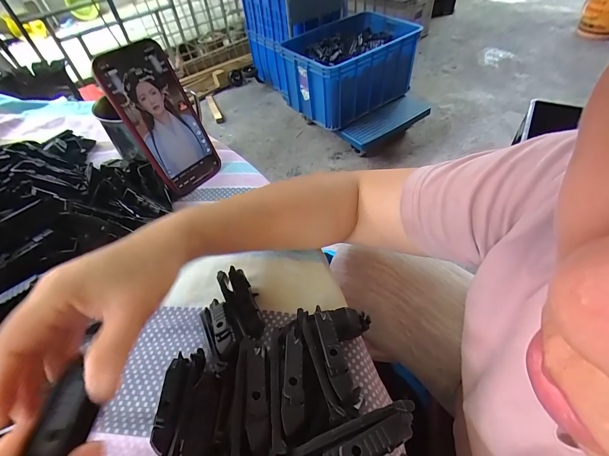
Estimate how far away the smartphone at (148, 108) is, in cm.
36.4
